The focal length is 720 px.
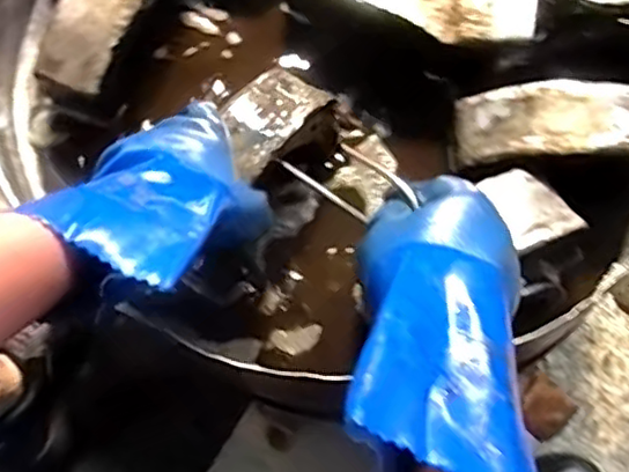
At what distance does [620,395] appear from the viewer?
80.7 centimetres

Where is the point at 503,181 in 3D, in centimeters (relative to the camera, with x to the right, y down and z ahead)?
(13.8, -4.0, 51.8)

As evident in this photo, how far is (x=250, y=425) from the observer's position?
0.835 metres

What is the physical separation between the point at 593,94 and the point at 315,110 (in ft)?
0.691

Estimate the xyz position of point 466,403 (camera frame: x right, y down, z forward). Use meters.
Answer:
(0.067, 0.073, 0.310)

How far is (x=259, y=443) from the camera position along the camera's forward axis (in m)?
0.830

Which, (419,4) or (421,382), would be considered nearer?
(421,382)

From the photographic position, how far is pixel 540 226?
0.498m

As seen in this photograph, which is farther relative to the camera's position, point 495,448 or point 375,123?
point 375,123

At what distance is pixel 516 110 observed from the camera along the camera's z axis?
1.759 ft

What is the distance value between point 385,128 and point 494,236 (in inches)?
9.58

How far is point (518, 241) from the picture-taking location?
48.9cm

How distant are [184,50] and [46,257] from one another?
1.031ft

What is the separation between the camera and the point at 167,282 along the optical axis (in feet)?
1.219

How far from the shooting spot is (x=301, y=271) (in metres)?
0.575

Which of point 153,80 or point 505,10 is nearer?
point 505,10

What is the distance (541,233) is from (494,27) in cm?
17.5

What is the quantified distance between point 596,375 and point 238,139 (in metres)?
0.532

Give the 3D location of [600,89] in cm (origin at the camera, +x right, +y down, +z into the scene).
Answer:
(21.6, -11.1, 53.1)

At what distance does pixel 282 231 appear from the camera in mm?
586

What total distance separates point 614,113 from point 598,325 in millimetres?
395

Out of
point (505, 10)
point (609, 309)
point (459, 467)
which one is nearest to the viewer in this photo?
point (459, 467)

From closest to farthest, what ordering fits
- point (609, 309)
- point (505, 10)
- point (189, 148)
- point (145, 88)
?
point (189, 148) < point (505, 10) < point (145, 88) < point (609, 309)
